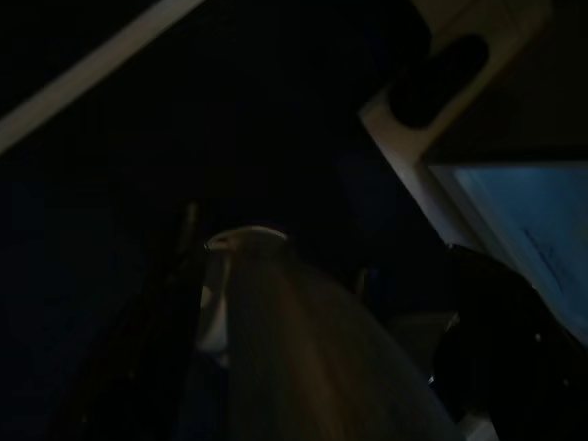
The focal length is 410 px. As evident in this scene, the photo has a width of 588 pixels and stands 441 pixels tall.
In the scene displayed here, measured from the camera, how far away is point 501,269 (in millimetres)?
88

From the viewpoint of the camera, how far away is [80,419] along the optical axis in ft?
0.21

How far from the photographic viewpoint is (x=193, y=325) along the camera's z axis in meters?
0.10

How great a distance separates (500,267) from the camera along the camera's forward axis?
0.292ft

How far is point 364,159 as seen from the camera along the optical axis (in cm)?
62.8

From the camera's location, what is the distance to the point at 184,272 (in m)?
0.09

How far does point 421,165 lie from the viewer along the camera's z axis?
0.66m

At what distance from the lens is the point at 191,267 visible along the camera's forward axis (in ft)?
0.31

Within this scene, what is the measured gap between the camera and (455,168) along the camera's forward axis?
0.63m

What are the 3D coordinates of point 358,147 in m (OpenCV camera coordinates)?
(0.100, -0.112, 0.623)
